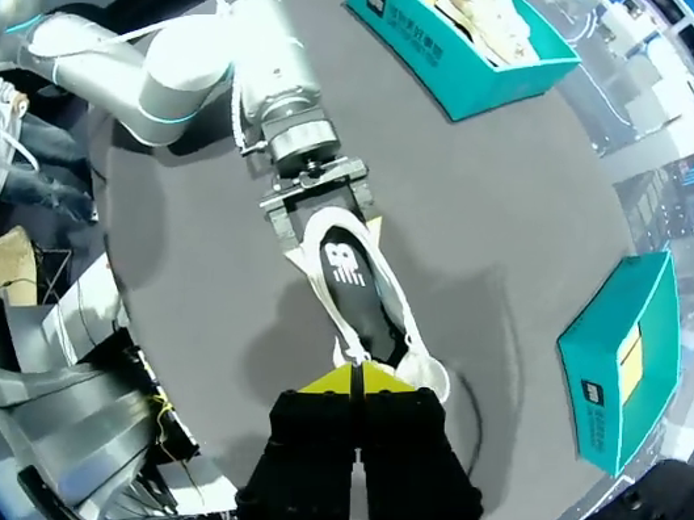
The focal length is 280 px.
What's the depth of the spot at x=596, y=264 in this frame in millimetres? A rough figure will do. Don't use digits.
Three hundred eighty-three millimetres
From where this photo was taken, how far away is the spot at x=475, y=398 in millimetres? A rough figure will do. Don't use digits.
Three hundred fifty-seven millimetres
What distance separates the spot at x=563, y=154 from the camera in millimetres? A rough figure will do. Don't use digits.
Three hundred ninety-eight millimetres
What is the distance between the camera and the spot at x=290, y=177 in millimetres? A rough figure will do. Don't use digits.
Three hundred four millimetres
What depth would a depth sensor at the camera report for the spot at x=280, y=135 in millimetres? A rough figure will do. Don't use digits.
Two hundred thirty-seven millimetres
